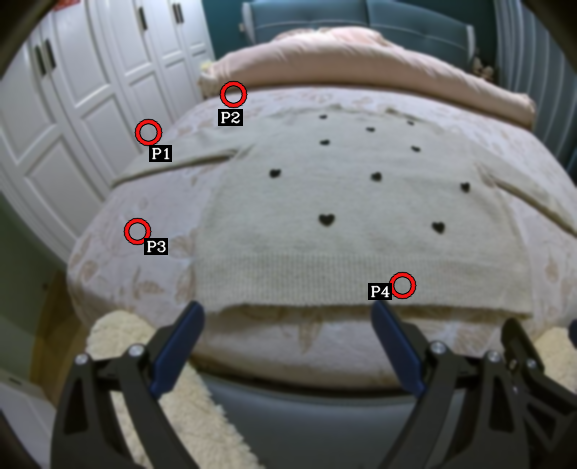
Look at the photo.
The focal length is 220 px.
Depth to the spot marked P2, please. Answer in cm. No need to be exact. 73cm
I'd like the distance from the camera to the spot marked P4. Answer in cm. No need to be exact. 20cm
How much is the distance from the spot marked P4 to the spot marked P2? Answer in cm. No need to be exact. 89cm
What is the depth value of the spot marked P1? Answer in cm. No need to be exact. 106cm
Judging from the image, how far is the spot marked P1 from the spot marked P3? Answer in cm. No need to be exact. 117cm
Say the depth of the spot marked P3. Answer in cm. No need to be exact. 32cm
